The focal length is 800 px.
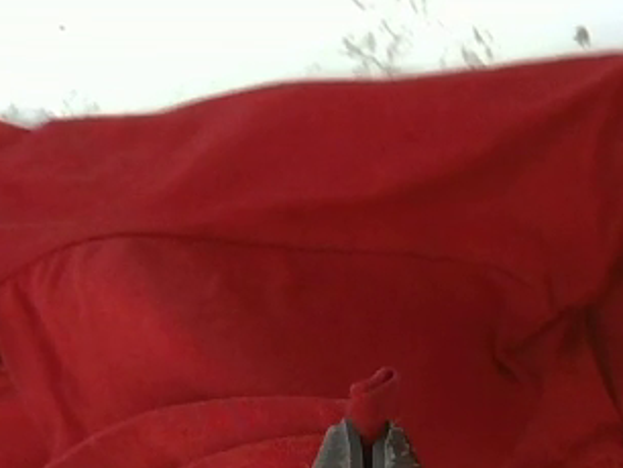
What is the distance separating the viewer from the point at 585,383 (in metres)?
0.258

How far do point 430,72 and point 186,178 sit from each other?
0.100m

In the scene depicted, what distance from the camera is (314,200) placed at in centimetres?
29.3

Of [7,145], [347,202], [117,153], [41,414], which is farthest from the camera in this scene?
[7,145]

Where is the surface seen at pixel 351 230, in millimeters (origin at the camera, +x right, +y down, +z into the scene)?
(15, -1, 291)

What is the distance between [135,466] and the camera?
0.261 m

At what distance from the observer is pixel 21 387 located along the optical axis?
0.328 meters

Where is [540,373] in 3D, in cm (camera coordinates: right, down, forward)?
(7.9, 4.8, 26.7)

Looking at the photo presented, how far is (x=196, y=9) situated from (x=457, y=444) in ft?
0.740

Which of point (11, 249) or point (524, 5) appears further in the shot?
point (11, 249)

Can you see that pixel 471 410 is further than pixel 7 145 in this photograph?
No

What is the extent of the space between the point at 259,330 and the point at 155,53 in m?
0.161

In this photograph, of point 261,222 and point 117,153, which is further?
point 117,153

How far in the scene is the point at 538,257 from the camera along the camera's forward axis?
269 mm

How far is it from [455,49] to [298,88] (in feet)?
0.202

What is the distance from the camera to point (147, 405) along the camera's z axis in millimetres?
286

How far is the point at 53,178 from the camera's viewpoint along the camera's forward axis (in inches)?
14.03

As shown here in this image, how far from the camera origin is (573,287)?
263 mm

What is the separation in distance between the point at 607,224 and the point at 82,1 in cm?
27.6

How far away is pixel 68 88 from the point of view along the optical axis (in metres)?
0.401

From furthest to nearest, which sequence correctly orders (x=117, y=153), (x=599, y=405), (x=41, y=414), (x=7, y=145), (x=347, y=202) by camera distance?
(x=7, y=145)
(x=117, y=153)
(x=41, y=414)
(x=347, y=202)
(x=599, y=405)

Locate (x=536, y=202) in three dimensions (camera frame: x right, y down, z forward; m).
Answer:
(0.077, -0.011, 0.270)

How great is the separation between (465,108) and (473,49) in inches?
1.28
